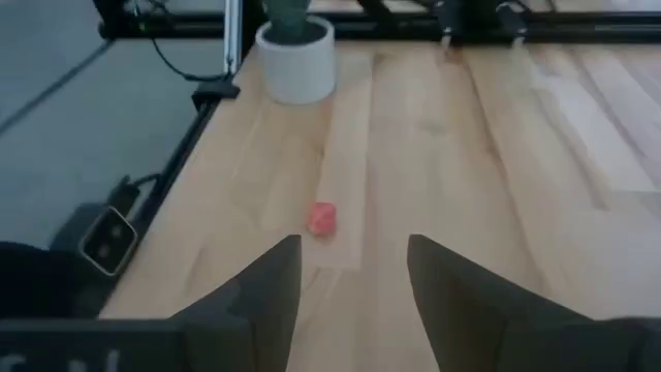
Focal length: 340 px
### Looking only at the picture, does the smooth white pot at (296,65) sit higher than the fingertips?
Yes.

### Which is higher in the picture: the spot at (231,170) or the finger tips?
The spot at (231,170).

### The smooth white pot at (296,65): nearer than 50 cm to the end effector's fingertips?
Yes.

